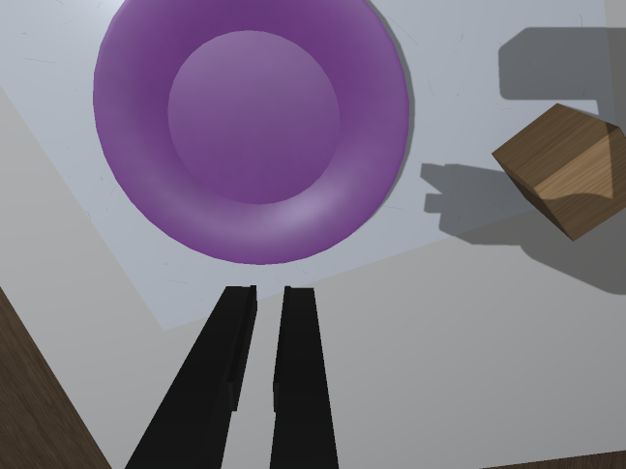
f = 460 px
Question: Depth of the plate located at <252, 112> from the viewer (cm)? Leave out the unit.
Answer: 29.2

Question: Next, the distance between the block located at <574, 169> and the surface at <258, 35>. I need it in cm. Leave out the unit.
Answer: 19.2

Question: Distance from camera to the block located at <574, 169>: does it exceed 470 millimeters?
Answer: No

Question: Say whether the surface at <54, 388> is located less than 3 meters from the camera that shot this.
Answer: Yes

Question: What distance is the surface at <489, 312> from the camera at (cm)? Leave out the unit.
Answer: 36.5

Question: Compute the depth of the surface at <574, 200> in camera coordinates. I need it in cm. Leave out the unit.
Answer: 24.8

